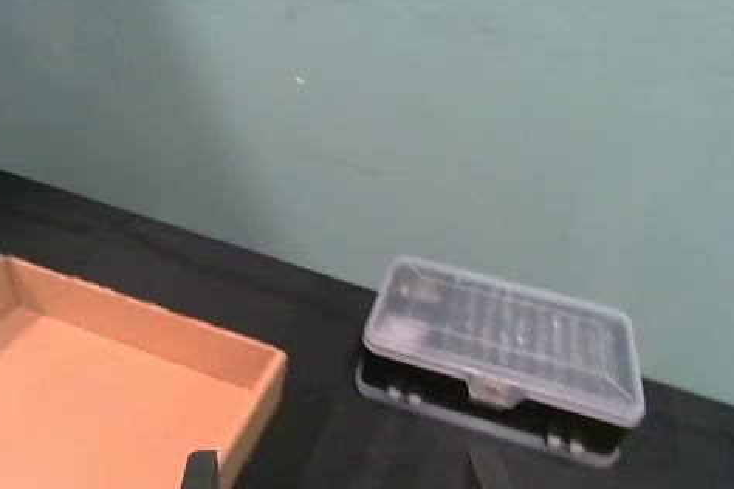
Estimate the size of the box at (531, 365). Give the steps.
Actual size ~ 15.3 cm
Edges: (369, 318), (643, 398)
Size in pixels = sqrt((643 - 369)**2 + (398 - 318)**2) = 285 px
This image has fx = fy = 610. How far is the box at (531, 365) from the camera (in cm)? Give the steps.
Depth = focal length * actual size / size in pixels = 610 * 15.3 / 285 = 32.7 cm
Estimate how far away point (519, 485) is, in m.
0.333
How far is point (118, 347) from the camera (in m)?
0.390
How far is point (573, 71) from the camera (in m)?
0.551
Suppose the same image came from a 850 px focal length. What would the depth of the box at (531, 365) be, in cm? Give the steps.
Depth = focal length * actual size / size in pixels = 850 * 15.3 / 285 = 45.6 cm
